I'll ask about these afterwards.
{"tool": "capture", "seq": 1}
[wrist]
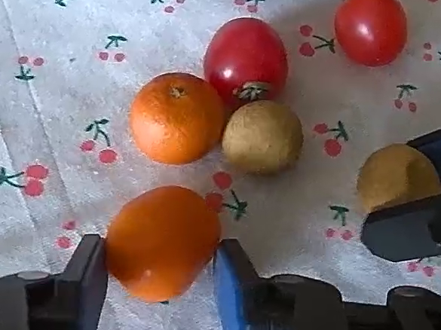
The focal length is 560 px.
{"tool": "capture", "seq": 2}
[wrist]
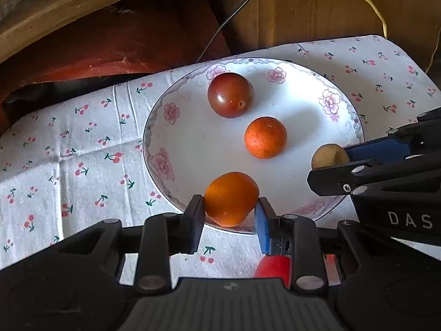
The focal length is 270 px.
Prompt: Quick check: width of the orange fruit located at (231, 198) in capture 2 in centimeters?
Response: 2.7

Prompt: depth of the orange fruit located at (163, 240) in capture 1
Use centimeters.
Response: 14.3

